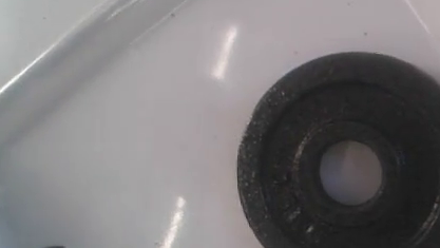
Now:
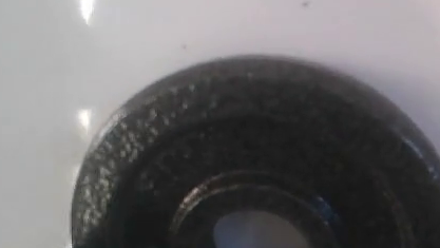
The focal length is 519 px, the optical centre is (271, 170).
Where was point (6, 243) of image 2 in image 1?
[164, 193]
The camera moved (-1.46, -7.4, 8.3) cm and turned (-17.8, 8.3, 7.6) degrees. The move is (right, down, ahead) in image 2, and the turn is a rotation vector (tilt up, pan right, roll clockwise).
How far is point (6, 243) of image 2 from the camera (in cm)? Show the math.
In image 1: (164, 193)
Lens distortion: small
With the camera's turn undone = (164, 193) rotated by (17.8, -8.3, -7.6) degrees = (71, 47)
Parallax in y = 47 − 243 = -196 px
Pixels from centre = 47 − 170 = -123 px
Depth = (focal length × move down − pixels from centre × move ahead) ÷ parallax = (519 × (-7.4) − (-123) × 8.3) ÷ (-196) = (-3840.6 − (-1020.9)) ÷ (-196) = -2819.7 ÷ (-196) = 14.4 cm
